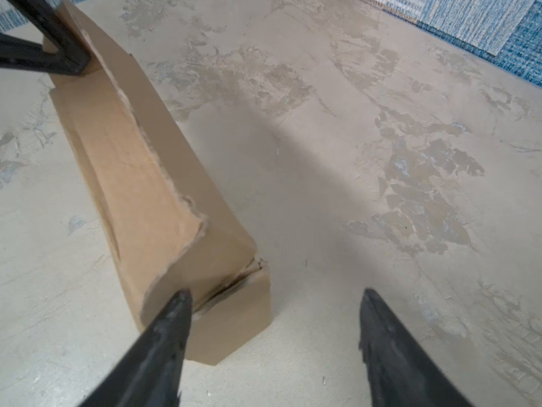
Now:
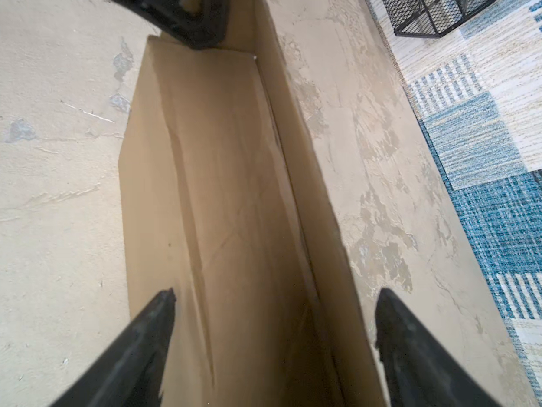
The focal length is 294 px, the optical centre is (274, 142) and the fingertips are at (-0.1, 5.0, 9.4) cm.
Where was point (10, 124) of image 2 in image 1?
[67, 223]
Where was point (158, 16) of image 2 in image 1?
[31, 64]
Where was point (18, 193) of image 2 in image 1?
[86, 262]
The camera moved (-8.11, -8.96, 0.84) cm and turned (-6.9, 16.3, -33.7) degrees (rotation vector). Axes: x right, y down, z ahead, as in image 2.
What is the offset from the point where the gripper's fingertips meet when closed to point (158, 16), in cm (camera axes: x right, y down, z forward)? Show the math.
Same point in image 1: (31, 64)
Lens distortion: small
With the camera's turn undone = (31, 64) rotated by (6.9, -16.3, 33.7) degrees = (-36, -215)
Parallax in y = -215 - 16 = -231 px
Pixels from centre = -215 - 142 = -357 px
Depth = (focal length · move down - pixels from centre · move ahead) / parallax = (294 · (-8.96) - (-357) · 0.84) / (-231) = (-2634.24 - (-299.88)) / (-231) = -2334.36 / (-231) = 10.1 cm
Right of the camera ≈ -4.0 cm
Down from the camera ≈ -4.1 cm
Offset = (right, down, depth) - fingertips = (-4.0, -4.1, 10.1) - (-0.1, 5.0, 9.4) = (-3.9, -9.1, 0.7) cm
If I closed now, would that point be between the fingertips? no
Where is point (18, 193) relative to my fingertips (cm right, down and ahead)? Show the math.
Same point in image 1: (86, 262)
Lens distortion: small
With the camera's turn undone = (86, 262) rotated by (6.9, -16.3, 33.7) degrees = (-92, 69)
Parallax in y = 69 - 193 = -124 px
Pixels from centre = 69 - 142 = -73 px
Depth = (focal length · move down - pixels from centre · move ahead) / parallax = (294 · (-8.96) - (-73) · 0.84) / (-124) = (-2634.24 - (-61.32)) / (-124) = -2572.92 / (-124) = 20.7 cm
Right of the camera ≈ -18.1 cm
Down from the camera ≈ 3.3 cm
Offset = (right, down, depth) - fingertips = (-18.1, 3.3, 20.7) - (-0.1, 5.0, 9.4) = (-18.0, -1.7, 11.3) cm
If I closed now, would that point be between the fingertips? no
